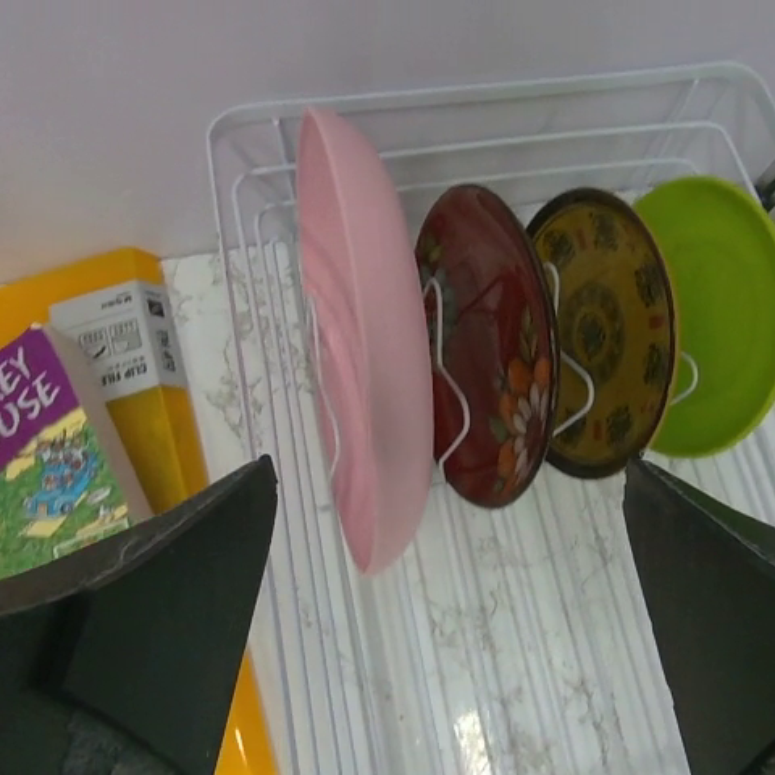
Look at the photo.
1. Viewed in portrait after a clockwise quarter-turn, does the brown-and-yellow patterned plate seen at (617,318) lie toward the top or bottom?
bottom
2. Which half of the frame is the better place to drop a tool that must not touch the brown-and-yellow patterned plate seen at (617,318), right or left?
left
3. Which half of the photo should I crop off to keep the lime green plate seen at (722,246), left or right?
left
